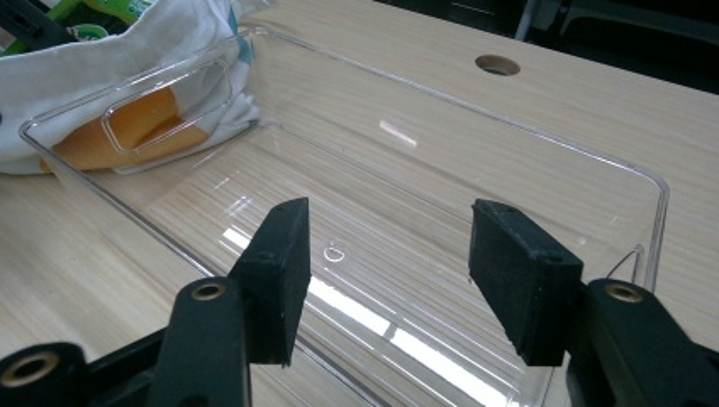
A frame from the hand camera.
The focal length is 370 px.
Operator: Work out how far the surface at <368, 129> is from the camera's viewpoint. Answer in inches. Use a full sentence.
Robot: The depth of the surface at <368, 129> is 12 in.
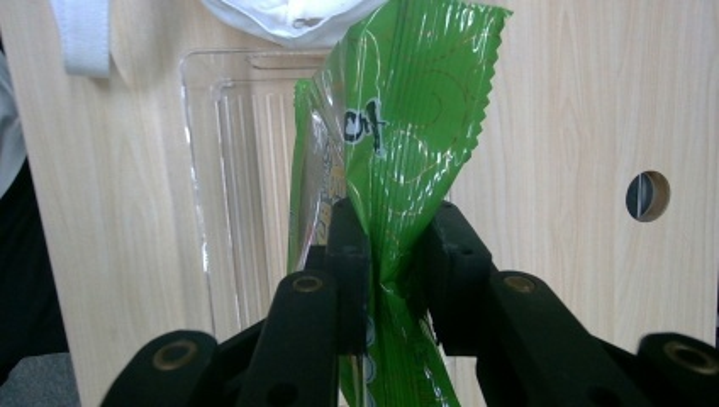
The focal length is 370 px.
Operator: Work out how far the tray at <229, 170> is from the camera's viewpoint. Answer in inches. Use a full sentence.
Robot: The depth of the tray at <229, 170> is 11 in.
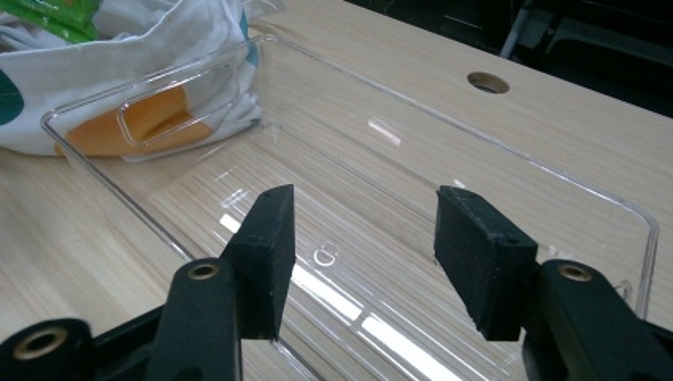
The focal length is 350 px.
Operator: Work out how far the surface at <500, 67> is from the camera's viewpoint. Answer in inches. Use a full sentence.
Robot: The depth of the surface at <500, 67> is 17 in.
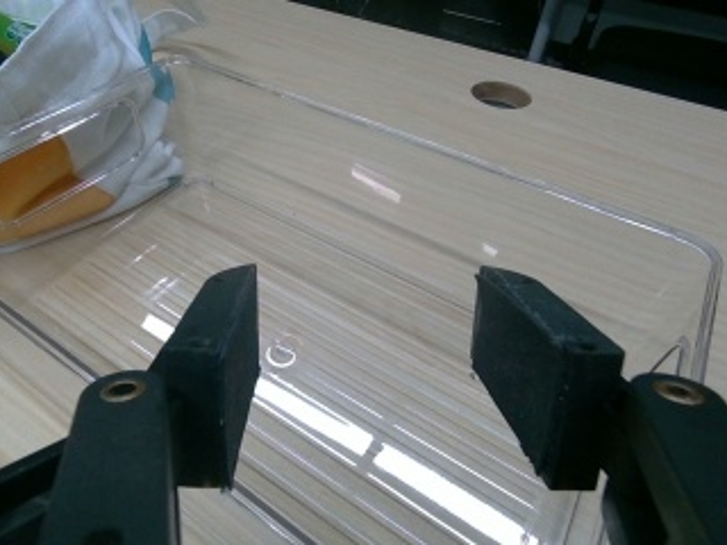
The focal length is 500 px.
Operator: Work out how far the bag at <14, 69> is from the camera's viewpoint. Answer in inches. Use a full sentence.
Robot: The depth of the bag at <14, 69> is 7 in.
